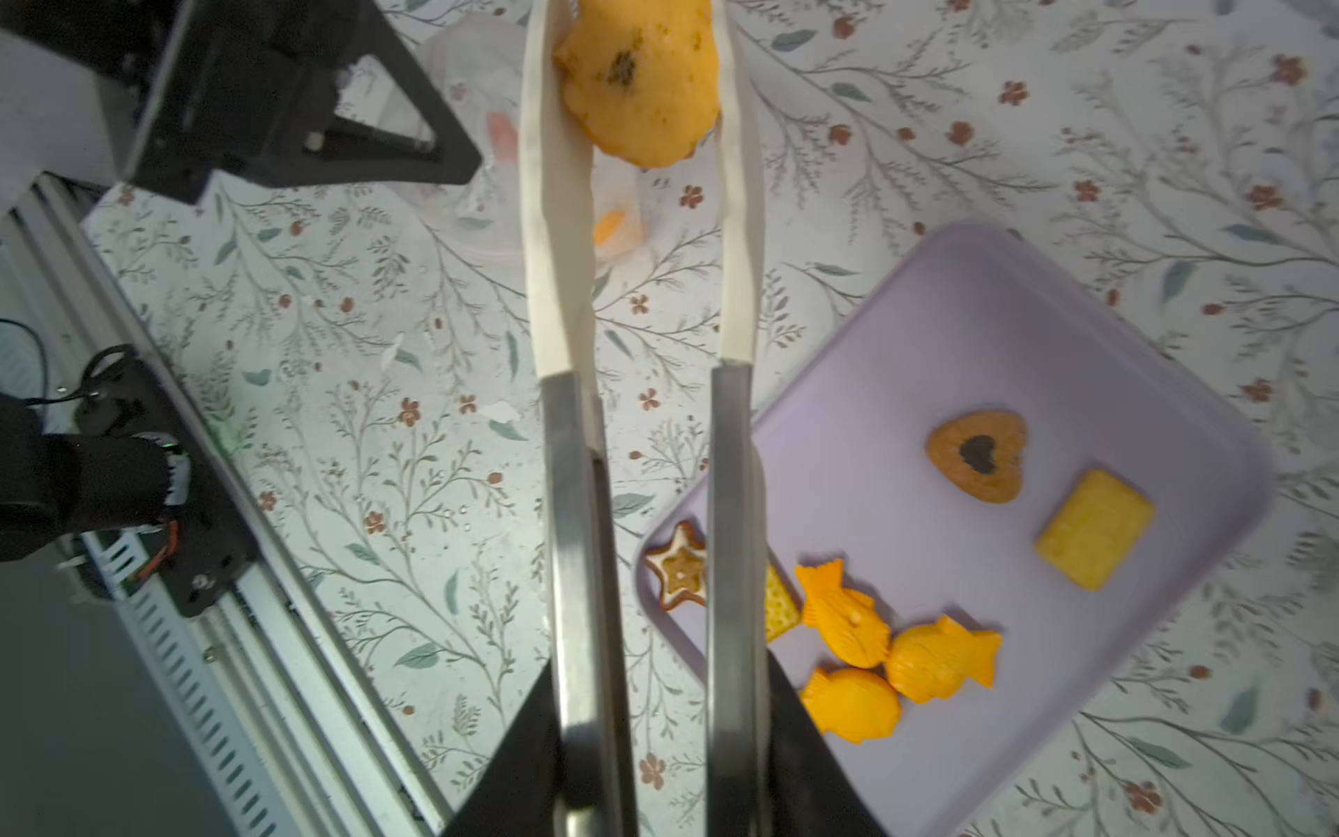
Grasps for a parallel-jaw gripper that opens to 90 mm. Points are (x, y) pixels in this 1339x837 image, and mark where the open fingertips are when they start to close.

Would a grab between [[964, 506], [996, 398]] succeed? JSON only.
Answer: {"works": true}

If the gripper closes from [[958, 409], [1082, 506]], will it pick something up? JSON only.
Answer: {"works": false, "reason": "slips"}

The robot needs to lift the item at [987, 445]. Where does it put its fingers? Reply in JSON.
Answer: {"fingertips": [[964, 395], [985, 523]]}

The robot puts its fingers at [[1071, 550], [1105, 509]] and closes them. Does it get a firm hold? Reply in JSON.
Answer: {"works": false, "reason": "too_narrow"}

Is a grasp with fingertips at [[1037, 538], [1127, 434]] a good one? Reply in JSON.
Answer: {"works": false, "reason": "finger_hits_object"}

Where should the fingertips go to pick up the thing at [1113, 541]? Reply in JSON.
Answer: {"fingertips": [[1041, 493], [1134, 563]]}

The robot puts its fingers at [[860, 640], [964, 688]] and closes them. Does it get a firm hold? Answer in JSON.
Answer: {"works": false, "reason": "too_narrow"}

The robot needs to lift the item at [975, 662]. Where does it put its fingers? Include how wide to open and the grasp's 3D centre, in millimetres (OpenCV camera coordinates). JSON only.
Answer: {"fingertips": [[823, 737], [902, 601]], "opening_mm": 88, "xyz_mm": [117, 142, 274]}

